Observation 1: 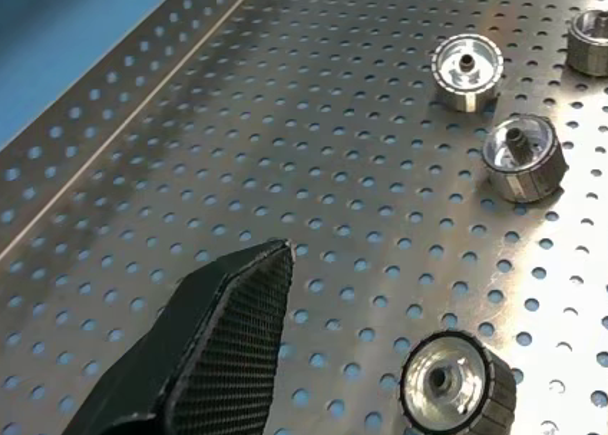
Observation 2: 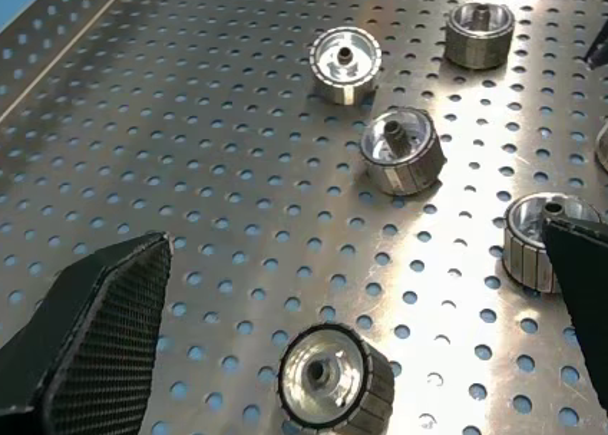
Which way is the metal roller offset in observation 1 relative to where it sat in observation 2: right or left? Right
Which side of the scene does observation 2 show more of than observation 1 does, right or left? Right
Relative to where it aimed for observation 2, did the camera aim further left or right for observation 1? Left
